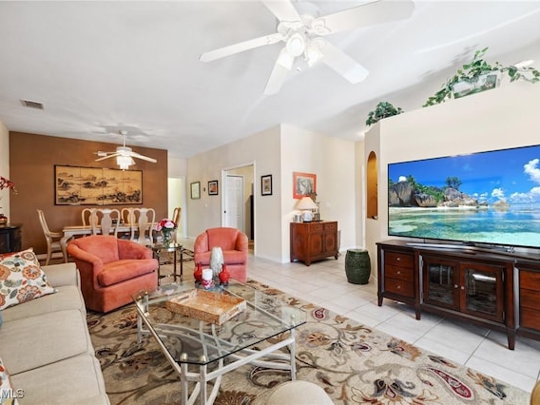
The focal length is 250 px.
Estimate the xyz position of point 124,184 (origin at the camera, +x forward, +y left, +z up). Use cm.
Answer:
(620, 367, 44)

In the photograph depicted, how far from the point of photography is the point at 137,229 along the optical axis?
507 cm

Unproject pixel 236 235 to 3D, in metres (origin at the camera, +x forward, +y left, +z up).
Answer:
(3.86, 0.53, -0.51)

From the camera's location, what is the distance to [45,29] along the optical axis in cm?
213

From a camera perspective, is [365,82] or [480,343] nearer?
[480,343]

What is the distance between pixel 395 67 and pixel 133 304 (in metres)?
4.01

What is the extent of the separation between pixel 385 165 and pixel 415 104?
1425 mm

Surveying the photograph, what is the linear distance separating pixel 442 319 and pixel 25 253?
3.83 metres

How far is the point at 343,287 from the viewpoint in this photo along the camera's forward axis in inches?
138

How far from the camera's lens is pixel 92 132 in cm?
515

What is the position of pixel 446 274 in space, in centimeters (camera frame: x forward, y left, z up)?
(243, -165, -68)

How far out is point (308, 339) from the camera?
2.15 m

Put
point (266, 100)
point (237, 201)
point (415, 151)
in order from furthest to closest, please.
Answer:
point (237, 201), point (266, 100), point (415, 151)

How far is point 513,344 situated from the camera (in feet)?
6.71

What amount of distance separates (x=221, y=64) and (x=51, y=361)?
2.78m

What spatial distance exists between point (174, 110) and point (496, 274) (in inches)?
176

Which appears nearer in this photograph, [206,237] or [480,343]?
[480,343]

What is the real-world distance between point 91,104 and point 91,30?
1.93m

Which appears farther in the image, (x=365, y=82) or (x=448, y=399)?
(x=365, y=82)

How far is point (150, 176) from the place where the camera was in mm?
6600

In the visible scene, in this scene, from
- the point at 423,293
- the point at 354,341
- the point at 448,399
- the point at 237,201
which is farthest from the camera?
the point at 237,201

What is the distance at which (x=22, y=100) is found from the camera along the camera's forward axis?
11.6 feet

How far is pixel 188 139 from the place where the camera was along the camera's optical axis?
5856 mm
